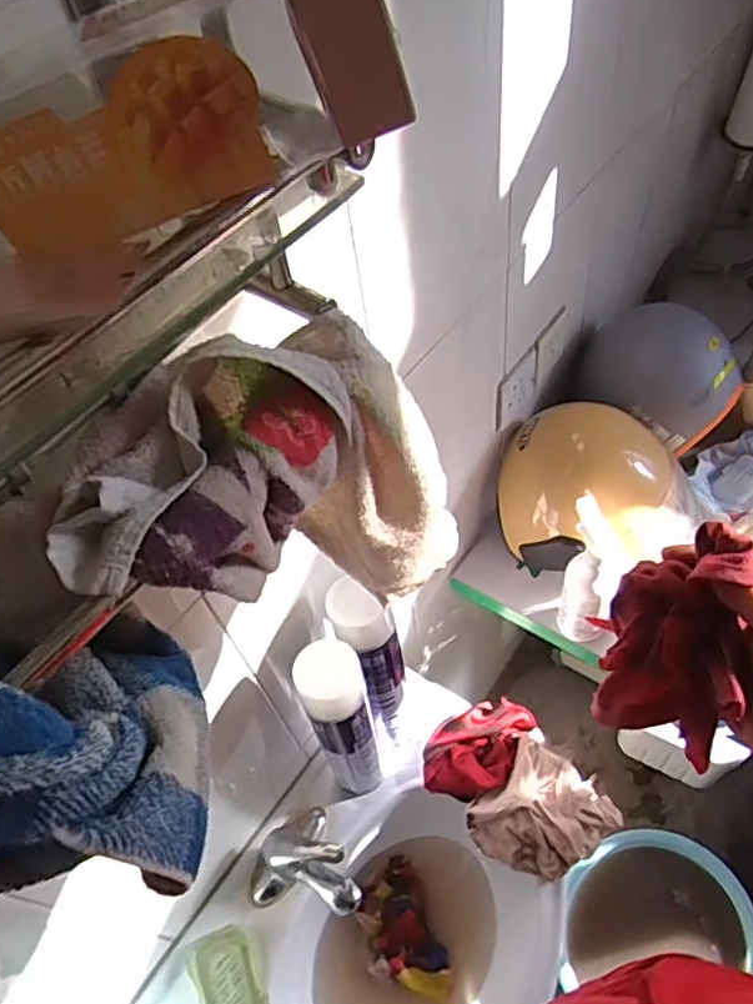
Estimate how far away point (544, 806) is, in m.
0.87
